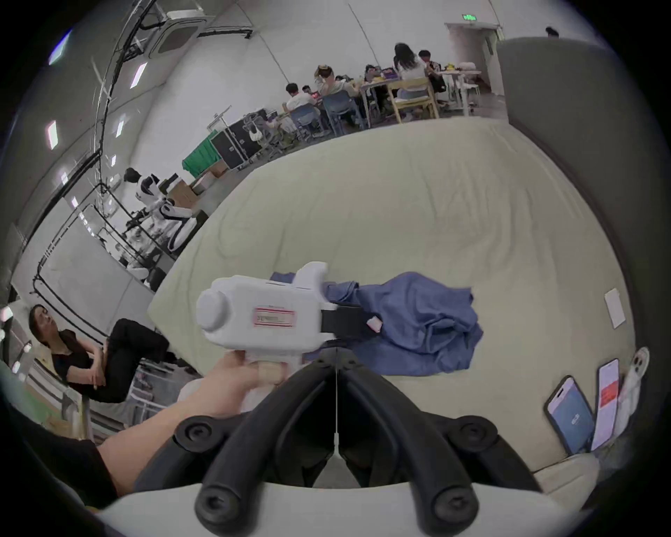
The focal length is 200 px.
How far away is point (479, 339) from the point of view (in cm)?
24.5

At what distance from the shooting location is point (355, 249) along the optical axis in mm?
466

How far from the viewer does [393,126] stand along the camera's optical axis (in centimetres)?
98.8

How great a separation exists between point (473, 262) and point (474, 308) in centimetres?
9.9

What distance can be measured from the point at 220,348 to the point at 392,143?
103.8 cm

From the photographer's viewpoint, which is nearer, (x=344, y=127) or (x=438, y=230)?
(x=438, y=230)

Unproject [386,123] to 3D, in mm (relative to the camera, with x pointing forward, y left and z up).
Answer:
(2745, -872, 2487)

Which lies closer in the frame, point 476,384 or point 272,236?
point 476,384

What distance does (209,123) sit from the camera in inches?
212.42

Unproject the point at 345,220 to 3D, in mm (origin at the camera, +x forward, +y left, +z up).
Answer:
(548, -28, 137)

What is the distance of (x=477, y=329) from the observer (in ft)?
0.821

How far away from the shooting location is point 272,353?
0.174 meters

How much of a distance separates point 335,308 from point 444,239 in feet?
1.002

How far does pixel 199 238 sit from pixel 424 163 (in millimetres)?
1246

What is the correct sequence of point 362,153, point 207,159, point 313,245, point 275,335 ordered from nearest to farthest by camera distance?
point 275,335 → point 313,245 → point 362,153 → point 207,159

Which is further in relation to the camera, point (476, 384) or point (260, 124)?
point (260, 124)

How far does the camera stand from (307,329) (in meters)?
0.185

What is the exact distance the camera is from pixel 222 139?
3974 millimetres

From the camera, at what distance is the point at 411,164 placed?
614mm

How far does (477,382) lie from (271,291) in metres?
0.305

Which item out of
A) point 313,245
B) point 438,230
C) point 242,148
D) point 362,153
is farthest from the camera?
point 242,148

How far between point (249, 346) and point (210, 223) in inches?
49.59

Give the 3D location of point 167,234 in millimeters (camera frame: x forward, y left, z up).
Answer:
(2610, 2904, 605)
